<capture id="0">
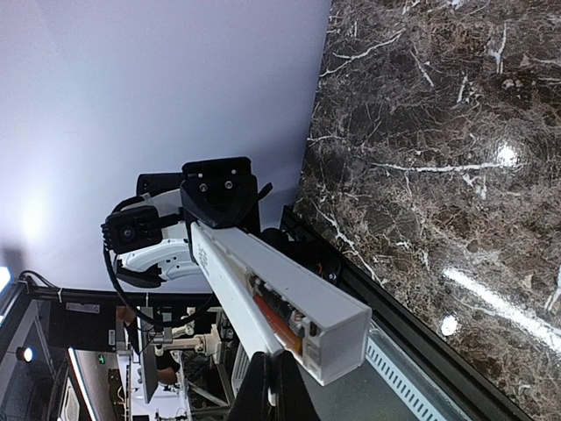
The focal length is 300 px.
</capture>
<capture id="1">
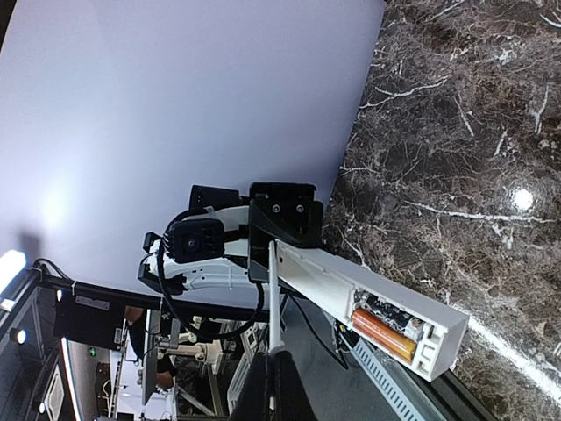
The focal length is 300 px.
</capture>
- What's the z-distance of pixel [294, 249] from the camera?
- I'd estimate 209mm.
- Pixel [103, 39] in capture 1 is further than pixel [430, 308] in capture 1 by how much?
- Roughly 407mm.
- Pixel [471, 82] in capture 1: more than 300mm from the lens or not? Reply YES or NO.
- YES
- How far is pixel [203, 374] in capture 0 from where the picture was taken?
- Roughly 3459mm from the viewpoint.
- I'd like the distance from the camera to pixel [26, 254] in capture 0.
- It's 605mm away.
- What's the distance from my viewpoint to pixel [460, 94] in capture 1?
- Around 404mm.
